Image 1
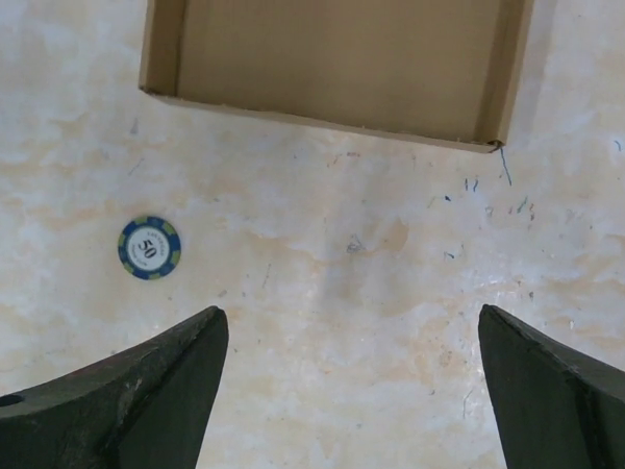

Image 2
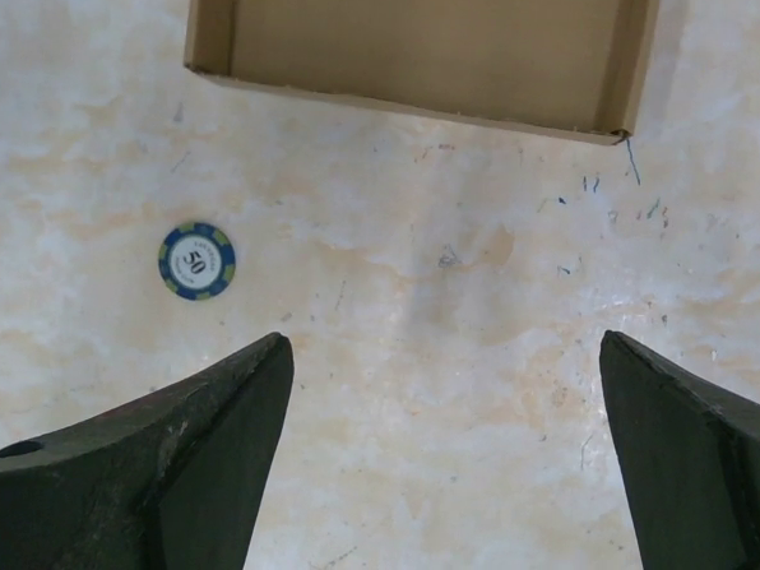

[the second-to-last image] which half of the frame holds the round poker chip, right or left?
left
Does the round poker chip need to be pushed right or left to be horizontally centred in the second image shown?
right
